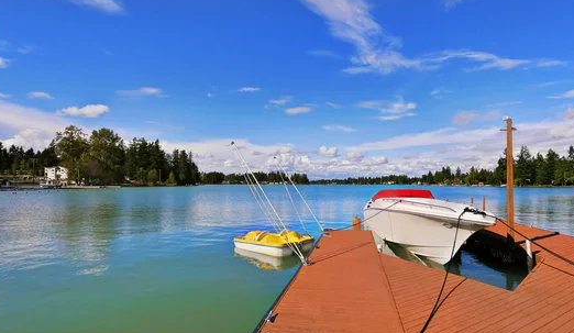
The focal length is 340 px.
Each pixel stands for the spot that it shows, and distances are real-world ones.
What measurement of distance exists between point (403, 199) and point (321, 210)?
81.3 feet

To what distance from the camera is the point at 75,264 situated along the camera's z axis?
1375 centimetres

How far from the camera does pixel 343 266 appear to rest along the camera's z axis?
9.50 m

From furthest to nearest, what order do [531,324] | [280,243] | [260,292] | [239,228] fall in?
1. [239,228]
2. [280,243]
3. [260,292]
4. [531,324]

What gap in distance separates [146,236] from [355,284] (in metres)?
15.8

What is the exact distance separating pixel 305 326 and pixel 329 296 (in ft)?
5.19

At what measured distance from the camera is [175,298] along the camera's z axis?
976 centimetres

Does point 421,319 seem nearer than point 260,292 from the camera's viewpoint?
Yes

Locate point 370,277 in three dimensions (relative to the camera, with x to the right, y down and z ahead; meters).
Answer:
(2.04, 2.73, 8.29)

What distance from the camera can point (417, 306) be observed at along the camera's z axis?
6.34 meters

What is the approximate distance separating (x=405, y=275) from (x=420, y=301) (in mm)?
2054

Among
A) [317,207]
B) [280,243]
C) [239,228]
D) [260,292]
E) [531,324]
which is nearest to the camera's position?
[531,324]

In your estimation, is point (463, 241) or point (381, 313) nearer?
point (381, 313)

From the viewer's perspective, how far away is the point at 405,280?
808 centimetres

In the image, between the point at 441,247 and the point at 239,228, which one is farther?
the point at 239,228

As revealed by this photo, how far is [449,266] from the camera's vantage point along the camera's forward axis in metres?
12.0

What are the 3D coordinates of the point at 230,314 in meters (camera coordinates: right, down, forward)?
(-1.38, 3.66, 8.54)

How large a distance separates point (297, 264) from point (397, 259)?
4.36 meters

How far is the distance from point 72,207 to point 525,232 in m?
43.6

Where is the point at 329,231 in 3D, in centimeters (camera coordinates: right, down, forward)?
(202, 308, 1604)

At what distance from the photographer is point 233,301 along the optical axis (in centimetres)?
949

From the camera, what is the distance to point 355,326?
17.6 feet

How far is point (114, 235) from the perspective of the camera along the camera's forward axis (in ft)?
66.8
